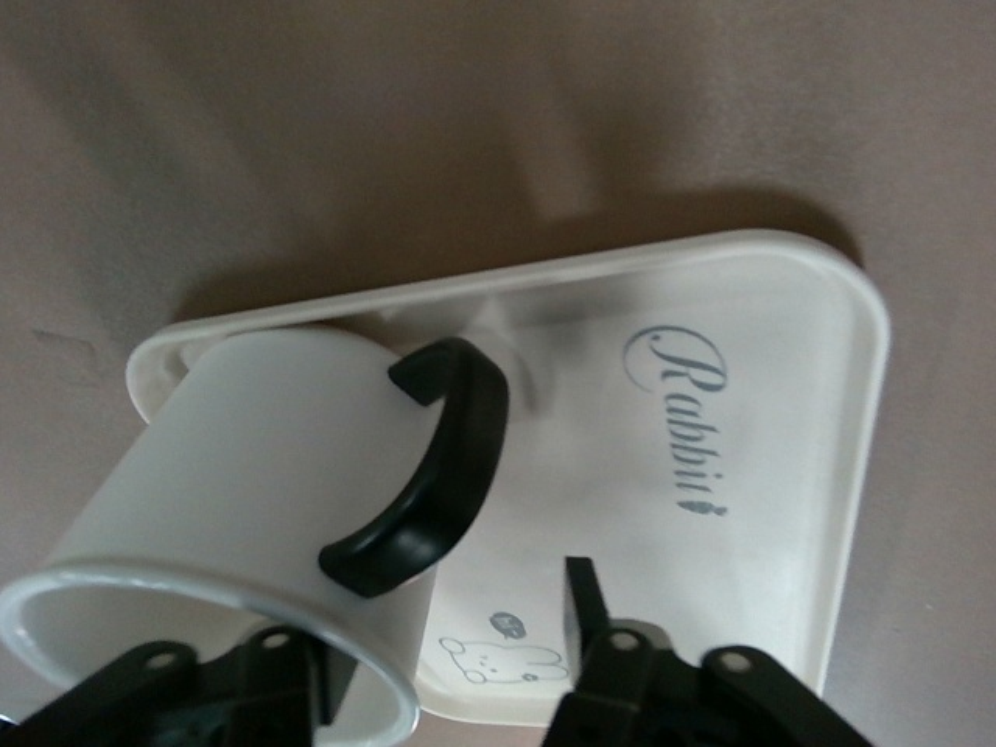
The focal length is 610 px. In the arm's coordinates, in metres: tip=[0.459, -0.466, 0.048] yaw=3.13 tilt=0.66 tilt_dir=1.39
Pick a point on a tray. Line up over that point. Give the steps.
Tray: pixel (696, 377)
Where the gripper would land: (492, 450)
Error right in the picture ≈ 0.060 m
Error up in the picture ≈ 0.041 m
Picture right, in the arm's axes = (cos(yaw), sin(yaw)) = (cos(3.13), sin(3.13)) = (-1.000, 0.012)
Picture up, in the arm's axes = (-sin(yaw), cos(yaw)) = (-0.012, -1.000)
Move = error right · picture right + error up · picture up = 0.060 · (-1.000, 0.012) + 0.041 · (-0.012, -1.000) = (-0.060, -0.040) m
Target = tip + move = (0.459, -0.466) + (-0.060, -0.040) = (0.399, -0.506) m
Distance to move = √((-0.060)² + (-0.040)²) = 0.072 m
Lined up before the move (within 0.02 m)? 0.072 ≥ 0.02, so no
